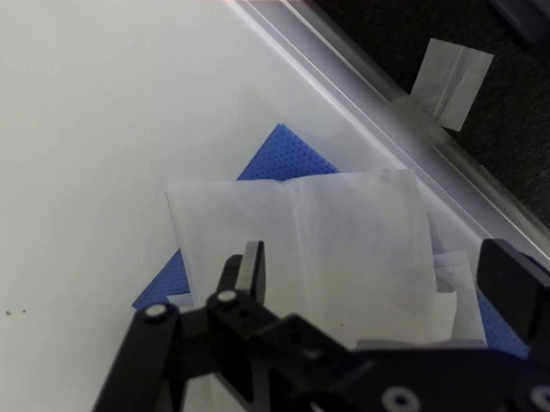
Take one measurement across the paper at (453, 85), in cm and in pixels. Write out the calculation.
True size ≈ 15.4 cm
Edges: (418, 72), (476, 93)
Apparent size = √((476 - 418)² + (93 - 72)²) = 62 px
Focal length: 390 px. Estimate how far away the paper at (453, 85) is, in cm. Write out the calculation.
Distance = focal length × true size / apparent size = 390 × 15.4 / 62 = 96.9 cm
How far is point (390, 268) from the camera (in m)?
0.22
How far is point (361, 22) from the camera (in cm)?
100.0
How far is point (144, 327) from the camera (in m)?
0.10
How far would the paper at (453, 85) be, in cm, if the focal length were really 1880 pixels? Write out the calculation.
Distance = focal length × true size / apparent size = 1880 × 15.4 / 62 = 467.0 cm
